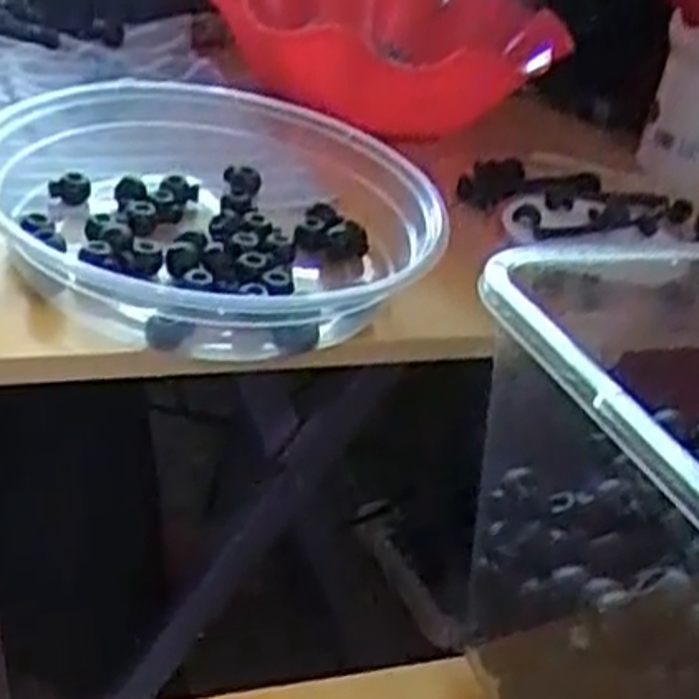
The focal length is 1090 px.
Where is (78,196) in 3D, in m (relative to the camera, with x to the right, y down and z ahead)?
(-0.133, -0.075, 0.532)

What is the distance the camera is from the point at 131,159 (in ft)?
1.988

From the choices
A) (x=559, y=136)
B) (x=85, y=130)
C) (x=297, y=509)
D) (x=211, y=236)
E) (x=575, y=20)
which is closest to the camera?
(x=211, y=236)

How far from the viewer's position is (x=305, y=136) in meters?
0.607

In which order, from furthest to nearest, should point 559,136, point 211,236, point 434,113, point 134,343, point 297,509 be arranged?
point 559,136 → point 434,113 → point 297,509 → point 211,236 → point 134,343

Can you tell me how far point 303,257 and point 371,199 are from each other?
0.070 m

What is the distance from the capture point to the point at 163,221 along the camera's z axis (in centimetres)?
51.9

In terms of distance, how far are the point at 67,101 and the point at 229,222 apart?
0.347 ft

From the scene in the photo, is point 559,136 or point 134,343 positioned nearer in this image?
point 134,343

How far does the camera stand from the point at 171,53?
2.631ft

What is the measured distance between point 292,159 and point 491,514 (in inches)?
12.60

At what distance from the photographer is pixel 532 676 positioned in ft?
1.097

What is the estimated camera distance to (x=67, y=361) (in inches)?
16.54

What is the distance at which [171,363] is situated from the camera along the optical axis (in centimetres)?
44.0

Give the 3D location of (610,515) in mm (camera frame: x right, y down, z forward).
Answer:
(78, 50, 329)

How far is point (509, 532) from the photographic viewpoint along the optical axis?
0.341m

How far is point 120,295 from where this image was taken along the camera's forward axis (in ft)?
1.341

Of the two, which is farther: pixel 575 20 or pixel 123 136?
pixel 575 20

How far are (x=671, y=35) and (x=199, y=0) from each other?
1.131 ft

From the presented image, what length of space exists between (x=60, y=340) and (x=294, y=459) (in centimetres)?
30.2

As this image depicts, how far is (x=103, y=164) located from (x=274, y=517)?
0.834 ft

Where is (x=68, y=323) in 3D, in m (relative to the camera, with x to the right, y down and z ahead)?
(-0.113, -0.010, 0.434)

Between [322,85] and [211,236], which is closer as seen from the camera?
[211,236]
